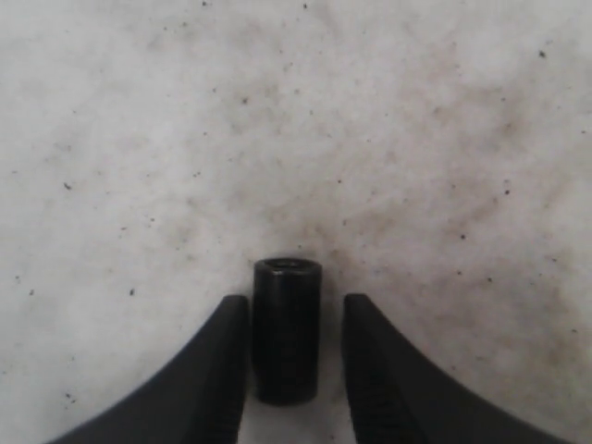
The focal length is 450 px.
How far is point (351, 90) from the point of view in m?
0.12

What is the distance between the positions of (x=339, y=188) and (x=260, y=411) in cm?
6.6

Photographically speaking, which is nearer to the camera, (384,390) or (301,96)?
(384,390)

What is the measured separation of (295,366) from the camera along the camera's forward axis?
111 millimetres

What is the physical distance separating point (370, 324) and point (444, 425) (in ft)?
0.11

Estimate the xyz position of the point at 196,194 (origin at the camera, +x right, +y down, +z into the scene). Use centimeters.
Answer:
(-2.8, -0.2, 12.5)

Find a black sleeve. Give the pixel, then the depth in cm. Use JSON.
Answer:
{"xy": [288, 329], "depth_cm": 11.1}

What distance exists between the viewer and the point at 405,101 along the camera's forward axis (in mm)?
124

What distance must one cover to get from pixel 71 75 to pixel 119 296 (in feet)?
0.20

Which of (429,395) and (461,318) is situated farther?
(461,318)

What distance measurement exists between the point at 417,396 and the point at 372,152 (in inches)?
2.69

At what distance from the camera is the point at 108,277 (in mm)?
126

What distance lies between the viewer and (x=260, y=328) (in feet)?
0.37

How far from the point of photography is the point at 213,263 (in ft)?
0.41

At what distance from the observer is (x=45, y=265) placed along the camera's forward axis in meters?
0.13

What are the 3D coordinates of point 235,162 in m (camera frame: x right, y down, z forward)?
(-0.017, -0.011, 0.124)

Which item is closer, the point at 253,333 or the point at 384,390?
the point at 384,390

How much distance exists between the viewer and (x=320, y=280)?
0.386 ft
